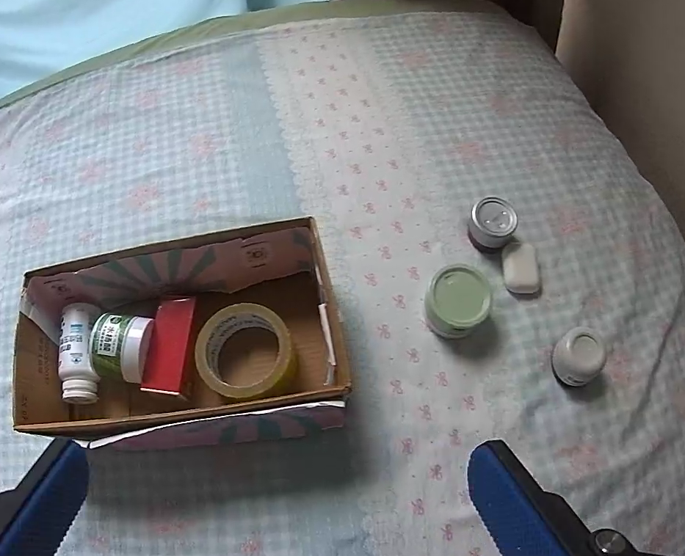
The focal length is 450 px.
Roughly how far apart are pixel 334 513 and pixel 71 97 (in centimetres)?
77.6

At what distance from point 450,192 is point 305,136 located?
0.203 metres

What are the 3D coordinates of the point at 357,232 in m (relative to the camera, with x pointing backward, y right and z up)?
(-0.518, 0.017, 0.053)

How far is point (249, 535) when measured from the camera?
36.4 cm

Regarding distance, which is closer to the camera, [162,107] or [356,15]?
[162,107]

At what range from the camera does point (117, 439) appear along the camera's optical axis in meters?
0.321

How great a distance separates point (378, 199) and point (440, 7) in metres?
0.498

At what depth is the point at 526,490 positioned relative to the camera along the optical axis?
90mm

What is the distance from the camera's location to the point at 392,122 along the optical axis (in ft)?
1.948

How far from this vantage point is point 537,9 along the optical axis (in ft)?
2.559

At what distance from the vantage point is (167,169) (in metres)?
0.563

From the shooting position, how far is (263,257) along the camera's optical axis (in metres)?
0.446

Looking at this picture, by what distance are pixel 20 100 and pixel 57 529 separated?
2.984 ft

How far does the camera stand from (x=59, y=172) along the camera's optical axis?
574 mm

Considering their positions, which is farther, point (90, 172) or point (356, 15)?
point (356, 15)

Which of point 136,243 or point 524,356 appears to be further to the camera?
point 136,243

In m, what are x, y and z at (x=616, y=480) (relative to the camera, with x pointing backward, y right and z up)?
(-0.370, 0.295, -0.198)

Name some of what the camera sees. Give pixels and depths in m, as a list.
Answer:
- silver-lidded jar (493, 223): 0.481 m
- red carton (168, 348): 0.414 m
- small white jar (577, 356): 0.402 m
- white eraser-like block (522, 268): 0.478 m
- cardboard box (40, 395): 0.364 m
- green-labelled jar (120, 348): 0.386 m
